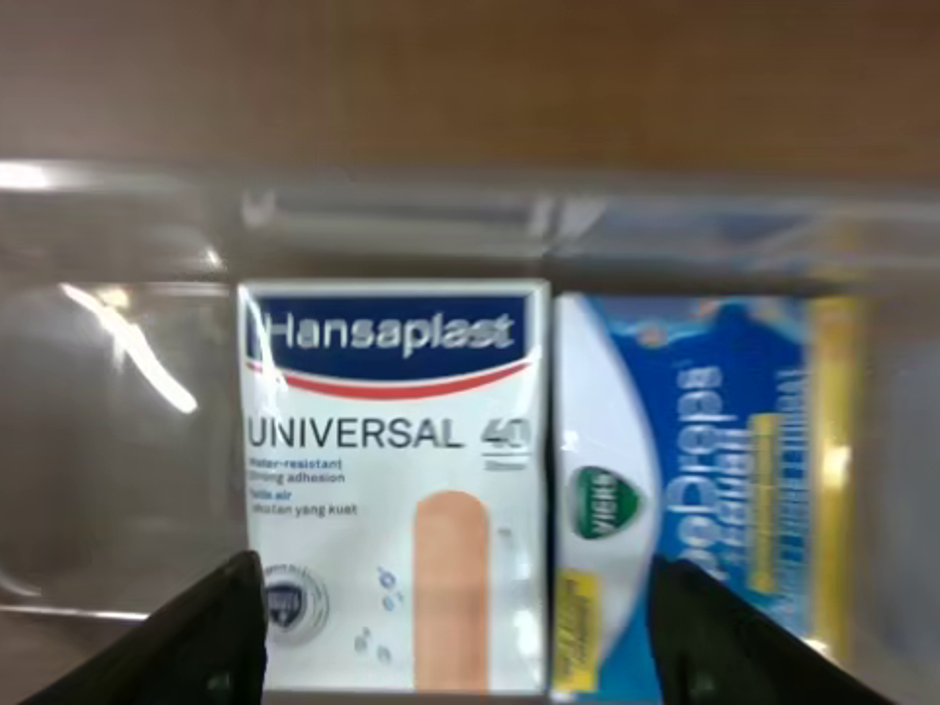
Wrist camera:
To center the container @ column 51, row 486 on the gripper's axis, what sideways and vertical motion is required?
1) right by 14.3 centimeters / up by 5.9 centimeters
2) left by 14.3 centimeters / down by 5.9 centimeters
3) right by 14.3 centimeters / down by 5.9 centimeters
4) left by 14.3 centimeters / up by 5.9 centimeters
2
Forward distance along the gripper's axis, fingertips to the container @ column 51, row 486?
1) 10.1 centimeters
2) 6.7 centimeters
1
